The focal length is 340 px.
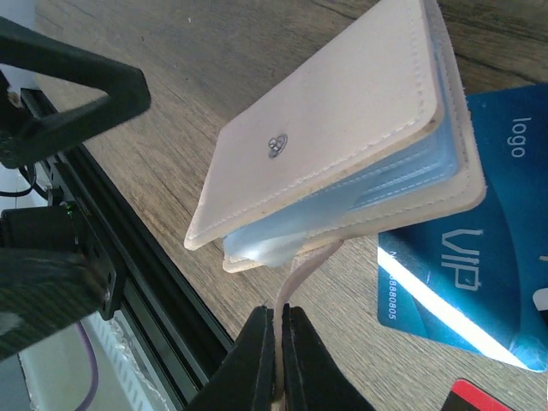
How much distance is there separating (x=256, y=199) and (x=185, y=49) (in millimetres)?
153

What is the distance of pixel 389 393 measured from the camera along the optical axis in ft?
0.44

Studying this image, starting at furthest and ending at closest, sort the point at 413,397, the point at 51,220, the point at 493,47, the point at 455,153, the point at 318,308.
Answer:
1. the point at 51,220
2. the point at 318,308
3. the point at 413,397
4. the point at 493,47
5. the point at 455,153

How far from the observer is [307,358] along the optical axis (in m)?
0.06

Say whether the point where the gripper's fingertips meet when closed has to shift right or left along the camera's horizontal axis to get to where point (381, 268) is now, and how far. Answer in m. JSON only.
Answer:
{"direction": "right", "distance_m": 0.042}

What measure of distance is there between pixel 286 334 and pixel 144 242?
0.745 feet

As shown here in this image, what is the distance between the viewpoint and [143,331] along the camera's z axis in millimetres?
285

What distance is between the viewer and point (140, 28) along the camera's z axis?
0.799 ft

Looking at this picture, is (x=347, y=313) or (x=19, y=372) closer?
(x=347, y=313)

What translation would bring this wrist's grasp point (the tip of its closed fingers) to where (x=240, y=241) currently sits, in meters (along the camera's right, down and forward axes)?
(-0.014, -0.021, 0.036)

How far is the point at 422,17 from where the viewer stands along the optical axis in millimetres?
84

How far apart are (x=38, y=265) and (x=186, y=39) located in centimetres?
18.5

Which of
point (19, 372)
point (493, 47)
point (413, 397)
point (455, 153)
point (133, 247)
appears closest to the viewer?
point (455, 153)

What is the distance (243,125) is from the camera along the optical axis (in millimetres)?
147

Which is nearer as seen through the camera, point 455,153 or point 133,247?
point 455,153

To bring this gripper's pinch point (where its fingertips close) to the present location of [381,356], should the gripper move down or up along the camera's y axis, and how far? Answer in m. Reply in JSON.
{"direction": "down", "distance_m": 0.027}

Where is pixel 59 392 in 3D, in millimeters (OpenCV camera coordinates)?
(-312, 274, 485)

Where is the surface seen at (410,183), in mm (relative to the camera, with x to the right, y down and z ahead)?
(35, -6, 84)

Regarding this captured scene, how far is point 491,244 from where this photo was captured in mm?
105

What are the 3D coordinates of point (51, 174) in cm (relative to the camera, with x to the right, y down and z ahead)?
(-25.8, -3.7, 38.7)

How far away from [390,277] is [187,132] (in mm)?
151

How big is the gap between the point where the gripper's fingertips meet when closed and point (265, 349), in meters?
0.03

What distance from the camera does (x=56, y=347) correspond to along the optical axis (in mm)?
477

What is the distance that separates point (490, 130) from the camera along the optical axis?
0.10 metres

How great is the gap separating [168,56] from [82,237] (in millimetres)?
205

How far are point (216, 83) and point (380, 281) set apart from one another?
13.8 cm
